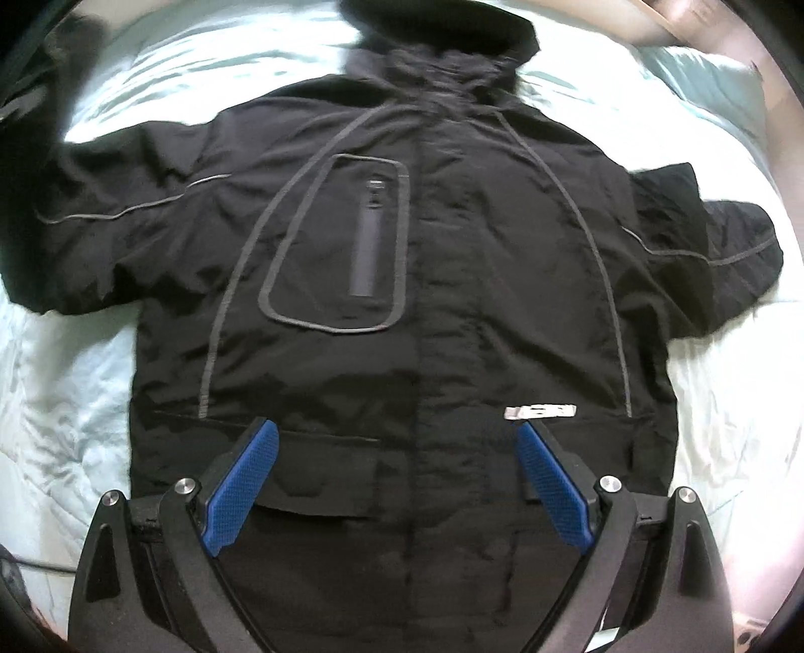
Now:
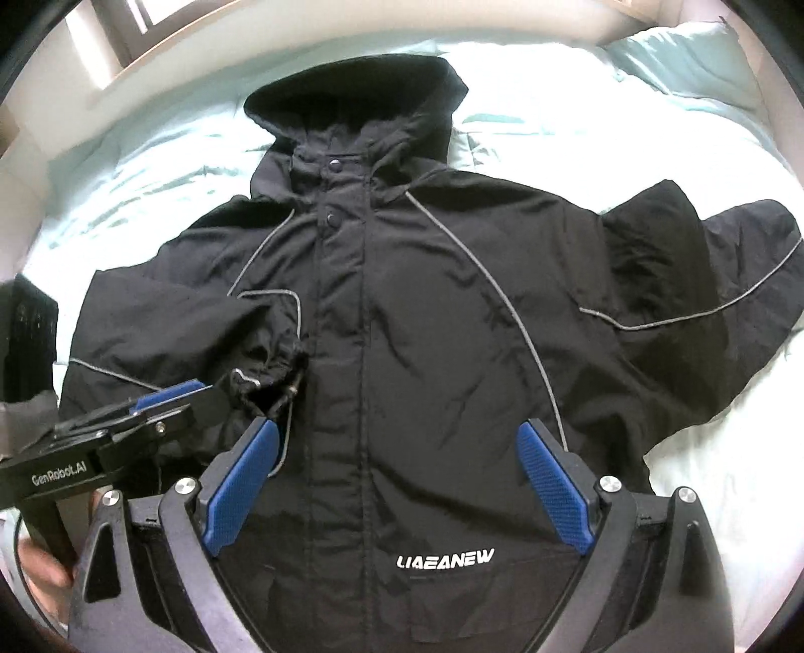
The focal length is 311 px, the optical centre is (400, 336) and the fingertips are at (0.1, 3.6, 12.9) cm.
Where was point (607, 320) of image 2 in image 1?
[639, 241]
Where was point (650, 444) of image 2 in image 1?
[670, 335]
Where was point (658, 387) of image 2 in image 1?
[673, 298]
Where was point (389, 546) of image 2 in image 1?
[498, 398]
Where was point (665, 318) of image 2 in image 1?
[679, 249]
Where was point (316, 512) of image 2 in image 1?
[432, 365]
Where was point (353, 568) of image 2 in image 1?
[465, 425]
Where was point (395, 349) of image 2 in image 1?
[494, 226]
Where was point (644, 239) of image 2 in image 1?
[667, 196]
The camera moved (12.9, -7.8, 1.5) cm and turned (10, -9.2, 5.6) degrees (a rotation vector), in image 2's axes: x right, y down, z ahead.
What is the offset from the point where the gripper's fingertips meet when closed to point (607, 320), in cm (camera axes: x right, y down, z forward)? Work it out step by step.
In image 1: (639, 241)
Lens distortion: too large to triangulate
Depth ≈ 22.3 cm
Right of the camera ≈ 17.7 cm
Down from the camera ≈ -1.3 cm
Offset = (right, down, depth) - fingertips = (17.7, -1.3, 22.3) - (0.1, 3.6, 12.9) = (17.6, -4.9, 9.4) cm
If I closed now, would that point be between the fingertips? no
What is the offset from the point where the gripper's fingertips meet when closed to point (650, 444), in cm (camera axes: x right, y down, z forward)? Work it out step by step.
In image 1: (670, 335)
Lens distortion: too large to triangulate
Depth ≈ 18.3 cm
Right of the camera ≈ 20.7 cm
Down from the camera ≈ 9.0 cm
Offset = (right, down, depth) - fingertips = (20.7, 9.0, 18.3) - (0.1, 3.6, 12.9) = (20.6, 5.4, 5.4) cm
If I closed now, would that point be between the fingertips? no
